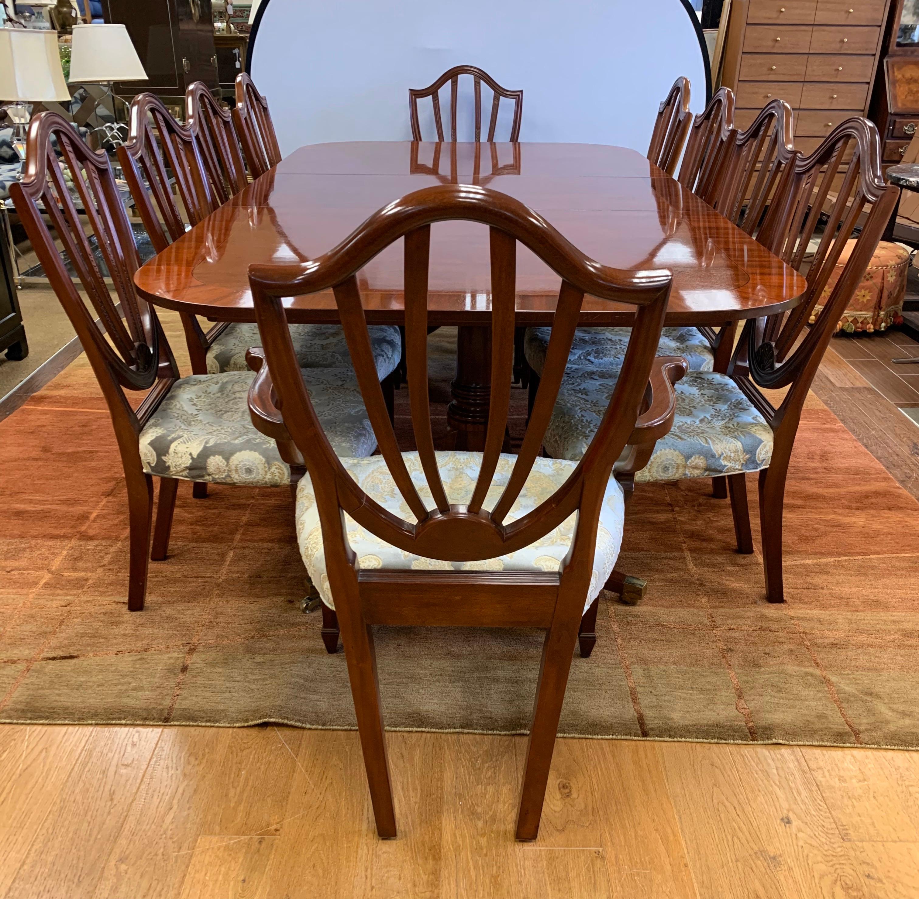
How far away does the tapered chair leg seen at 369,713 sit from the point where this was shot? Tell me briefly.
Somewhere near 6.6 ft.

The spot at pixel 625,615 or the spot at pixel 452,308, which one's closer? Answer in a sentence.
I'd say the spot at pixel 452,308.

Check whether the distance from the camera to the spot at pixel 226,398 is below 20 ft.
yes

How far away does the spot at pixel 252,569 sit from the point where this was shot? Tell me briefly.
9.1 ft or so.

what is distance between the spot at pixel 252,569 and the tapered chair leg seen at 369,713
Tell me briefly.
Approximately 2.7 ft.

Measure how far the spot at pixel 226,398 and the spot at pixel 452,308 are from each other. Tell me briefly.
Somewhere around 2.2 ft.

